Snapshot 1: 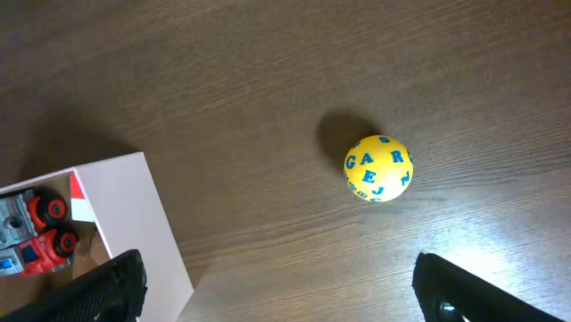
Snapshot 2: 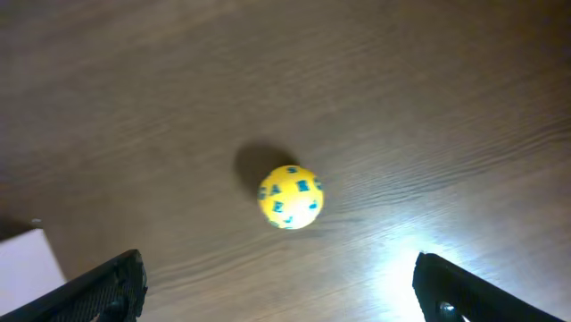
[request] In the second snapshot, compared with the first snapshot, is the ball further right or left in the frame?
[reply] Left
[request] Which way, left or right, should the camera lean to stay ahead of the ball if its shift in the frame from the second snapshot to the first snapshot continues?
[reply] Right
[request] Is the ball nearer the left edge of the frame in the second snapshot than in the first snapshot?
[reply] Yes
